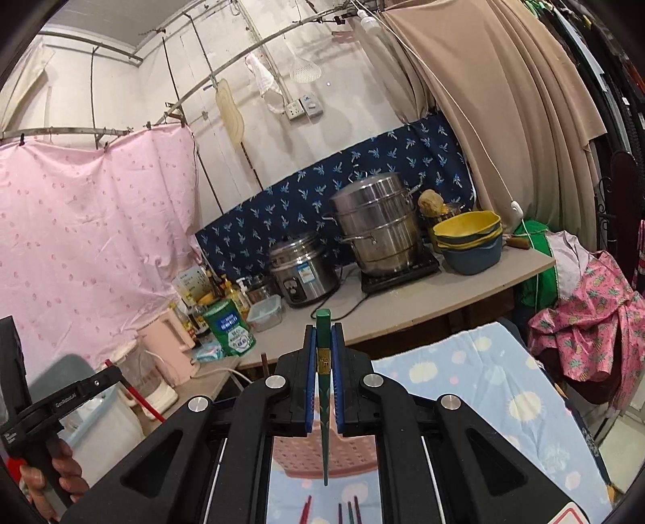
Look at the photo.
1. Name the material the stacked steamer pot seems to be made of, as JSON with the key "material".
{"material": "metal"}
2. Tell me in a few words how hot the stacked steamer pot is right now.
Can't tell from the photo.
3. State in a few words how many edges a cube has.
Twelve edges.
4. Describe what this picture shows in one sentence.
A black gripper holds a green stick over a table with a spotted light blue cover, in a cluttered room with cookware on a counter, hanging clothes and a pink curtain.
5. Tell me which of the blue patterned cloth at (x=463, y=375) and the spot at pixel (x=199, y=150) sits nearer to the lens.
blue patterned cloth at (x=463, y=375)
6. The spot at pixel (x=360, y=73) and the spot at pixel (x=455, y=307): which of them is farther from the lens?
spot at pixel (x=360, y=73)
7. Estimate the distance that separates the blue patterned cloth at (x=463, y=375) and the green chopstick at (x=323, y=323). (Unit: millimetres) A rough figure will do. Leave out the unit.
430
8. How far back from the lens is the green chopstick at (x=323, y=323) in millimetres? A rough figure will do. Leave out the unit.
114
